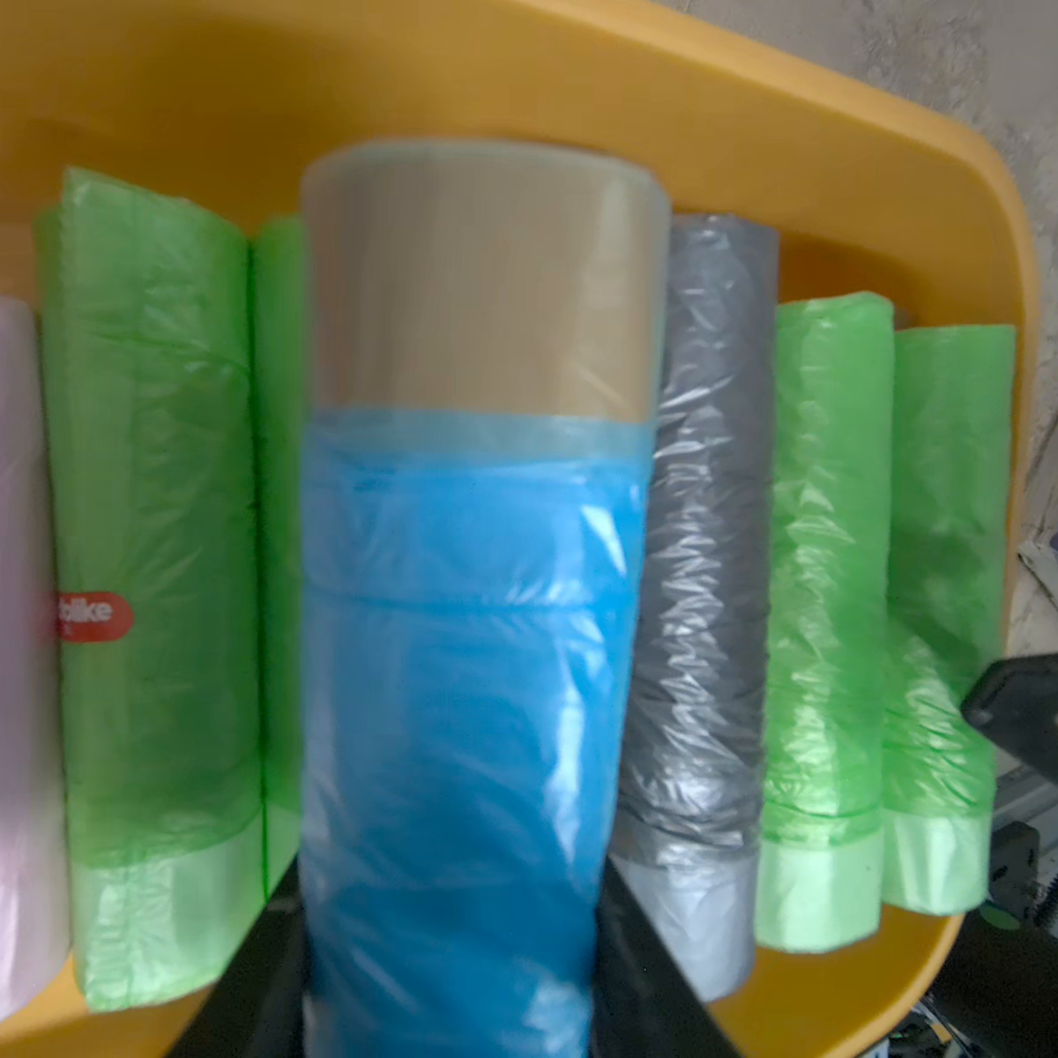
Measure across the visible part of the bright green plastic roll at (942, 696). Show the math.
Real span ≈ 14.5 cm
Edge pixels: (935, 914), (956, 327)
Span in the image = √((956 − 935)² + (914 − 327)²) = 587 px
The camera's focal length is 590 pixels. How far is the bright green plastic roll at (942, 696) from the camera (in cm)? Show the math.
Depth = focal length × real span ÷ span in the image = 590 × 14.5 ÷ 587 = 14.6 cm
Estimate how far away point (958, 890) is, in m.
0.159
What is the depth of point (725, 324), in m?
0.109
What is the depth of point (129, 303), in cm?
10.5
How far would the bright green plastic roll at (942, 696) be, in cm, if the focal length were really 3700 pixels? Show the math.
Depth = focal length × real span ÷ span in the image = 3700 × 14.5 ÷ 587 = 91.4 cm
